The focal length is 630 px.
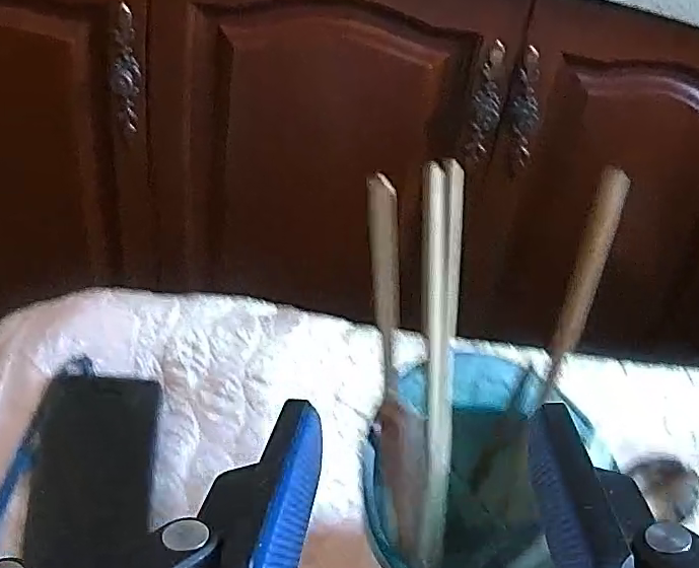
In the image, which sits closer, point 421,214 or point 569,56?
point 569,56

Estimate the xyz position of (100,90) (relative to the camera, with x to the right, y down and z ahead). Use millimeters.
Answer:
(-283, -212, 640)

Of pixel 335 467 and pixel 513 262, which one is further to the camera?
pixel 513 262

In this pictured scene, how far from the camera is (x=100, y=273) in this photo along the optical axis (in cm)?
80.7

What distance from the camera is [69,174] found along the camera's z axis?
0.71 m

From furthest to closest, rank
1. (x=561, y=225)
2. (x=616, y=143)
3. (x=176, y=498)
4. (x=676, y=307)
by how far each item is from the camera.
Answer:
(x=676, y=307) > (x=561, y=225) > (x=616, y=143) > (x=176, y=498)

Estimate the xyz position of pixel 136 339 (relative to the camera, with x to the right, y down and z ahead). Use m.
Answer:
(-0.139, 0.036, 0.389)

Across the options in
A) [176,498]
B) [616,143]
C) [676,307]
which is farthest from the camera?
[676,307]

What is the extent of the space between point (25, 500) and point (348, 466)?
199 mm

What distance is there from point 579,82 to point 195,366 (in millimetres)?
516

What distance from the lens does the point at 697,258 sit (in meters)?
0.80

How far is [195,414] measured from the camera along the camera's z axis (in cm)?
37.2

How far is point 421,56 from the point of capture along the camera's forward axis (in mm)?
627

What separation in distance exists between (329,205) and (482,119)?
0.21 meters

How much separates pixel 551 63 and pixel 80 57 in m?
0.52

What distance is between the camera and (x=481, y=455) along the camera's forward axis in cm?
29.2

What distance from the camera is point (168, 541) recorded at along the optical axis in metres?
0.08

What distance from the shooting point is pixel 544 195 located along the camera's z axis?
2.419 feet

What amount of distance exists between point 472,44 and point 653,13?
8.18 inches

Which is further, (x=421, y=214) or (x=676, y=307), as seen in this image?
(x=676, y=307)

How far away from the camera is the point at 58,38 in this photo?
1.953ft

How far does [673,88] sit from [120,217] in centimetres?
69.1

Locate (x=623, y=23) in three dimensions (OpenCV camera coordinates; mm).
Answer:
(292, -285, 591)
